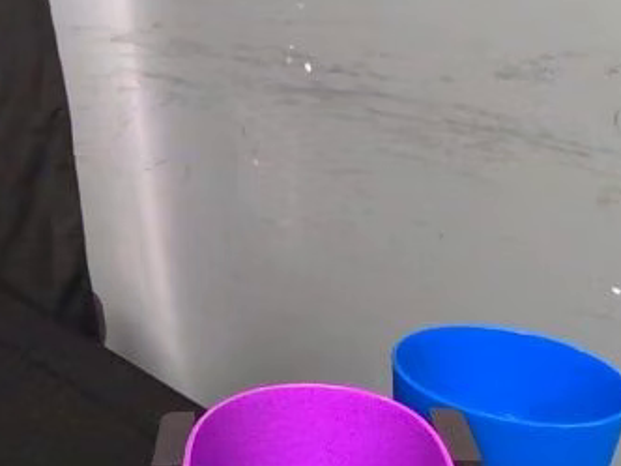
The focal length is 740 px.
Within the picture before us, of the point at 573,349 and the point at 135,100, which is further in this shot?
the point at 135,100

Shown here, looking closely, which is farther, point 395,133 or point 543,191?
point 395,133

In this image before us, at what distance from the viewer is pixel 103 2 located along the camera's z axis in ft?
3.088

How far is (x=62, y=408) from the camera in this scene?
503 mm

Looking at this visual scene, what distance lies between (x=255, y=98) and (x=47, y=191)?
10.56 inches

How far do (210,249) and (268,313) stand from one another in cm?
11.9

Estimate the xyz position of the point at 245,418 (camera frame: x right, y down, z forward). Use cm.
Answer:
(-1.4, 4.0, 16.2)

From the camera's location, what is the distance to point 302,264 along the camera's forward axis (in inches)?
32.29

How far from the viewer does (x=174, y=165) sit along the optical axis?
943mm

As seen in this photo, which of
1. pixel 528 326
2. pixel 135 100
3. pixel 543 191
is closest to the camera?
pixel 543 191

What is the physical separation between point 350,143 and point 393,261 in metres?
0.121

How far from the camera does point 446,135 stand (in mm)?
635

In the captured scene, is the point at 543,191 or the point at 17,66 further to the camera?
the point at 17,66

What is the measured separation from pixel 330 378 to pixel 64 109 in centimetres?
43.2

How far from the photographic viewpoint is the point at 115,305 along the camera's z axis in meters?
1.185

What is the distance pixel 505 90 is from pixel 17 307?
45.4cm

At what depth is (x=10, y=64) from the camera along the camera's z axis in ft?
2.632

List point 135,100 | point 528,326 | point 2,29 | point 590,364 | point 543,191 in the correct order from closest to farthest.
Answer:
point 590,364 < point 543,191 < point 528,326 < point 2,29 < point 135,100

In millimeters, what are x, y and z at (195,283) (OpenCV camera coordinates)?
(-156, 67, 989)

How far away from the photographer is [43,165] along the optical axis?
2.729 ft

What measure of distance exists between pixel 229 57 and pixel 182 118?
0.426ft

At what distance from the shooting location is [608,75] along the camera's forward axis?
20.68 inches

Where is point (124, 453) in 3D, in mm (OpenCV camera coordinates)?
(-117, 138, 459)
